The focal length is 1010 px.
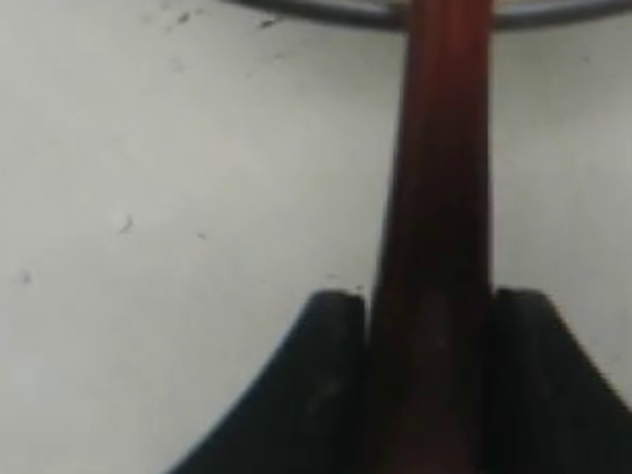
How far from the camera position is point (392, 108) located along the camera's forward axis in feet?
0.62

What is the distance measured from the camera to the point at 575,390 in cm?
9.3

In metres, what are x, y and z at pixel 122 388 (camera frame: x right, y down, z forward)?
(-0.042, 0.032, 0.237)

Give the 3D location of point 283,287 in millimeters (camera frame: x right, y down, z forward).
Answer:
(-7, 10, 221)

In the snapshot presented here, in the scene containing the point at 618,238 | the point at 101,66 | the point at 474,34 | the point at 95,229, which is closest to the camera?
the point at 474,34

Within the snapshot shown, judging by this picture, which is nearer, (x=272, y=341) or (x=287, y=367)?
(x=287, y=367)

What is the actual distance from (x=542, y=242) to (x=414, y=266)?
12.4cm

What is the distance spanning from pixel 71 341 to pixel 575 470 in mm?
158

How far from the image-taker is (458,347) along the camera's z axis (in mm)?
109

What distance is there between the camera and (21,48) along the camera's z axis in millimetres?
170

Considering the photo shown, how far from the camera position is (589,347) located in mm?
254

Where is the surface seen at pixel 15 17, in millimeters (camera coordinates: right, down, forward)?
(-47, -35, 165)

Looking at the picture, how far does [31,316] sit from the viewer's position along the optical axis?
0.706ft

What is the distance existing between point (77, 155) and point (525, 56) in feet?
0.27

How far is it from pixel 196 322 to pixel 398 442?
118mm

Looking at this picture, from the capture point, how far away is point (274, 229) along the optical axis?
0.683 feet

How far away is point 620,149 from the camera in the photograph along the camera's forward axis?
206 mm

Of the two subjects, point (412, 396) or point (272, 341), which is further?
point (272, 341)

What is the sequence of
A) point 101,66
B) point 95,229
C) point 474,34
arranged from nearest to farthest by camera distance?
point 474,34 → point 101,66 → point 95,229

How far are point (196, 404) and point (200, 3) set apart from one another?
0.357 ft

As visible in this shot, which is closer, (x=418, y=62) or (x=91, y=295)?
(x=418, y=62)

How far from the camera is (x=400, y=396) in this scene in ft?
0.36

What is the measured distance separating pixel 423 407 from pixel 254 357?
0.421 feet
